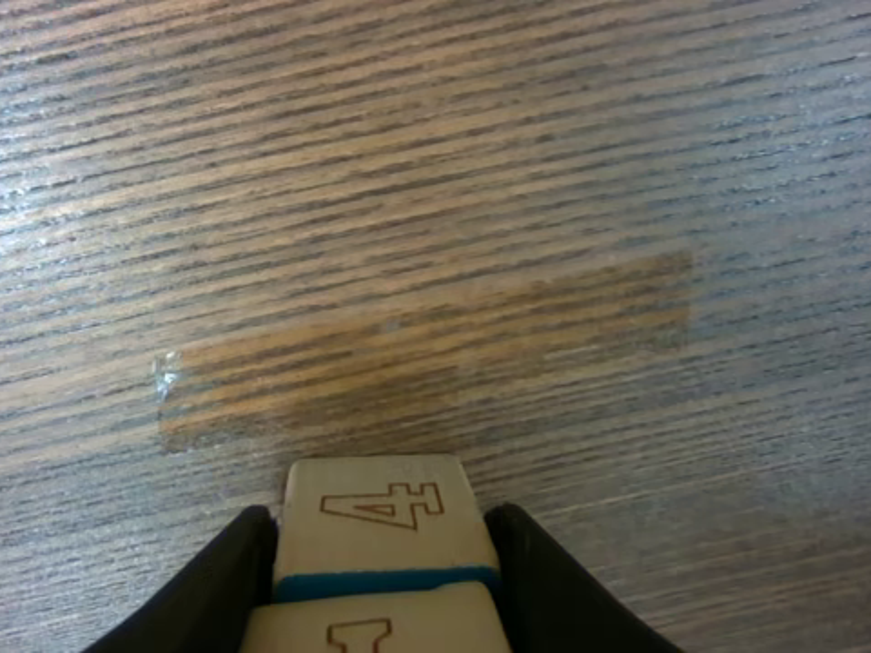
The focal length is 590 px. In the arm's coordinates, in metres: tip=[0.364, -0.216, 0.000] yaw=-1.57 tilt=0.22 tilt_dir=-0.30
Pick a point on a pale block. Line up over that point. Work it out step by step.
Pale block: at (441, 619)
Spot straight below the gripper: (380, 499)
Error right in the image ~ 0.005 m
Error up in the image ~ 0.006 m, ignoring height (the point only appears below the landing spot because of the viewpoint)
Image right, in the arm's axes = (cos(yaw), sin(yaw)) = (cos(-1.57), sin(-1.57)) = (0.001, -1.000)
Image up, in the arm's axes = (-sin(yaw), cos(yaw)) = (1.000, 0.001)
Move = error right * image right + error up * image up = 0.005 * (0.001, -1.000) + 0.006 * (1.000, 0.001) = (0.006, -0.005) m
Goal = tip + move = (0.364, -0.216) + (0.006, -0.005) = (0.370, -0.221) m
Length of the move = sqrt(0.006**2 + (-0.005)**2) = 0.008 m
Lined up before the move (within 0.02 m)? 0.008 < 0.02, so yes
